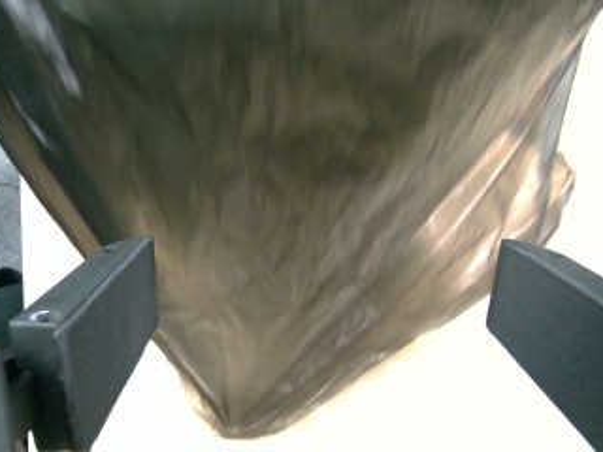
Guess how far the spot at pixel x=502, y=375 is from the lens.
Its depth is about 22.3 centimeters.
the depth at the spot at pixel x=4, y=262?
The spot at pixel x=4, y=262 sits about 102.2 centimeters away.
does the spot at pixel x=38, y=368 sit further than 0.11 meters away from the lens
No.
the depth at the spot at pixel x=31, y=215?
Roughly 28.2 centimeters from the viewpoint.
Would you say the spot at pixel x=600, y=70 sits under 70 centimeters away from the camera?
Yes.
